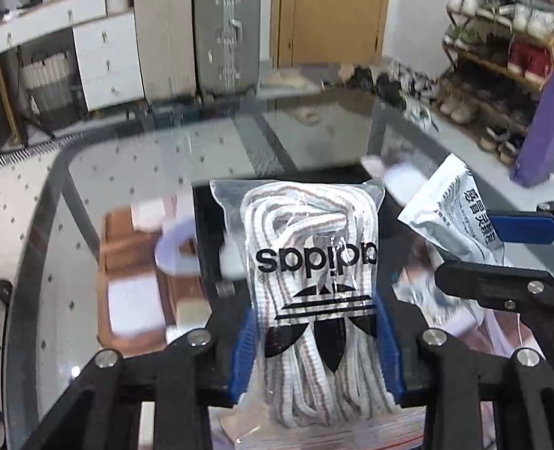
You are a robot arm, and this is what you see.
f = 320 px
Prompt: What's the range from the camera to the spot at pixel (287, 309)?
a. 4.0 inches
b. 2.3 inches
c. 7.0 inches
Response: a

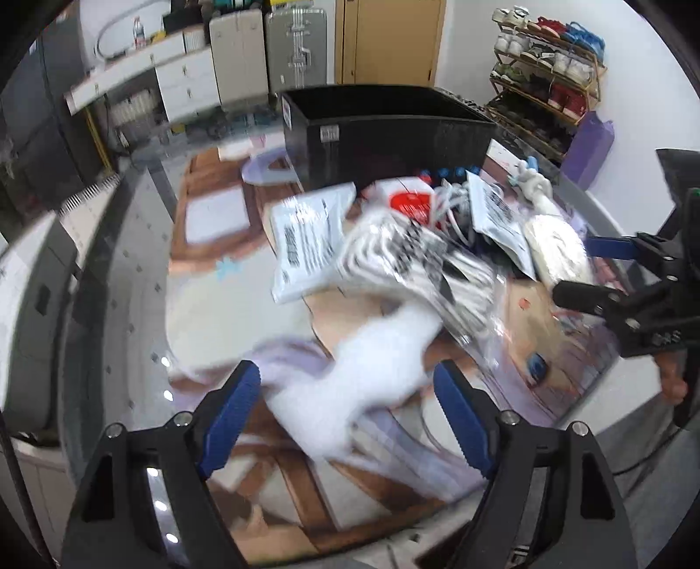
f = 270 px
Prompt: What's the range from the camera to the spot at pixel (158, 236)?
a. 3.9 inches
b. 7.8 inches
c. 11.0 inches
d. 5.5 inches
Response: b

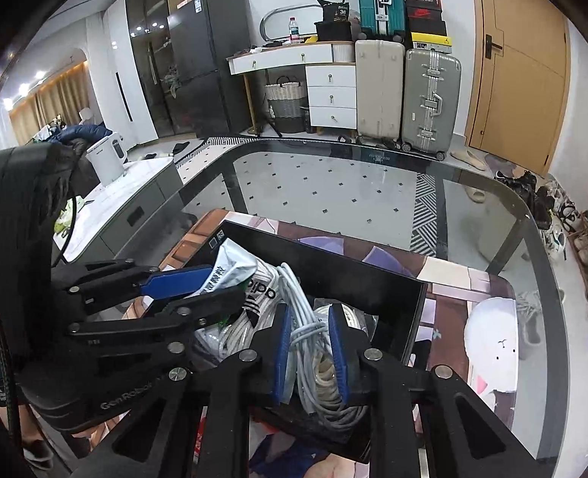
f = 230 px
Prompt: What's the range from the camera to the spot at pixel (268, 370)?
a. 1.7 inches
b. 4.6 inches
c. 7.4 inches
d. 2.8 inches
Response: d

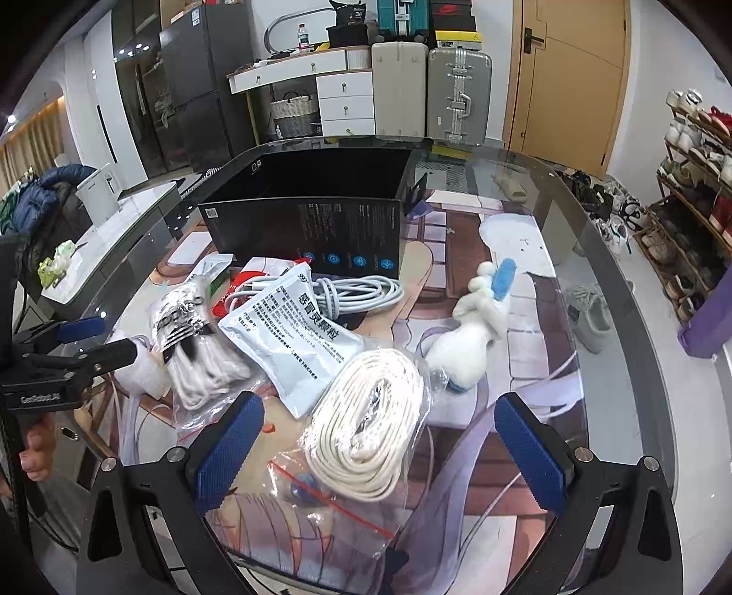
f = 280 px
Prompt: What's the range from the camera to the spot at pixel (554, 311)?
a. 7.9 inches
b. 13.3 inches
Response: a

